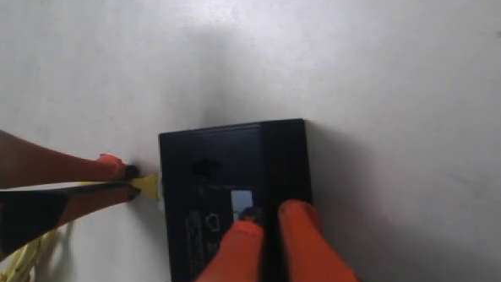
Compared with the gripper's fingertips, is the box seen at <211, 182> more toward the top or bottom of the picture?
Top.

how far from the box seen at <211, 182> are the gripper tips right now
1.0 in.

